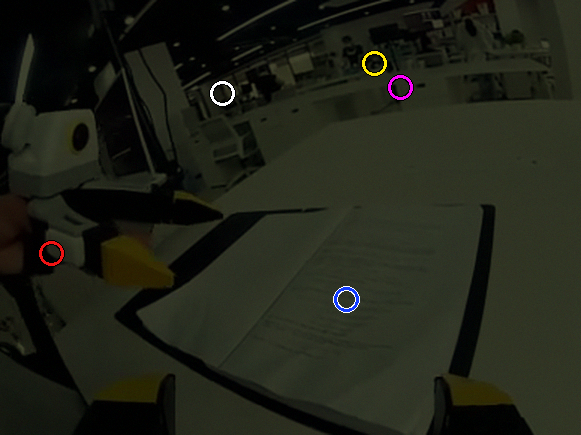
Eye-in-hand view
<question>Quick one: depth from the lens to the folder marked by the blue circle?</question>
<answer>0.28 m</answer>
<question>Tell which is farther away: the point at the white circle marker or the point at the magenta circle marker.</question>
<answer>the point at the white circle marker</answer>
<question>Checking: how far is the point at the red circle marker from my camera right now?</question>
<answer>0.17 m</answer>
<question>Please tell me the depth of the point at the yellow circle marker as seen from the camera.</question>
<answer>5.08 m</answer>
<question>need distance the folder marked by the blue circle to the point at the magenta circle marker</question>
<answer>2.32 m</answer>
